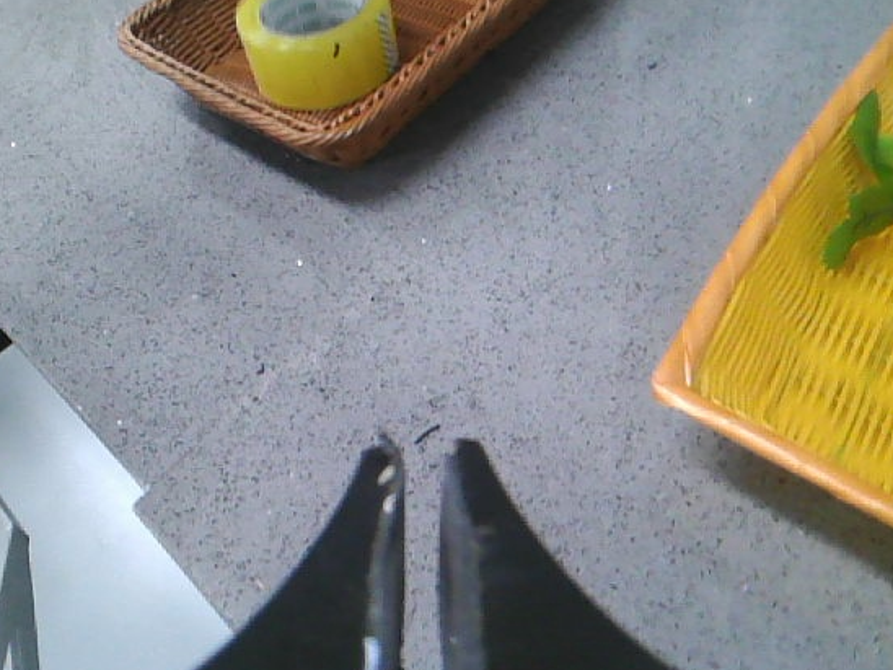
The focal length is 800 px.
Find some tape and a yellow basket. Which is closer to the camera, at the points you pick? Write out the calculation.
Tape: at (338, 57), depth: about 54.5 cm
Yellow basket: at (794, 356), depth: about 38.6 cm
Compare the depths: 38.6 < 54.5
Answer: yellow basket
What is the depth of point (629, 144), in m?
0.520
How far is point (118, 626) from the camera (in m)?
1.130
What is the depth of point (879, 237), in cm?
42.7
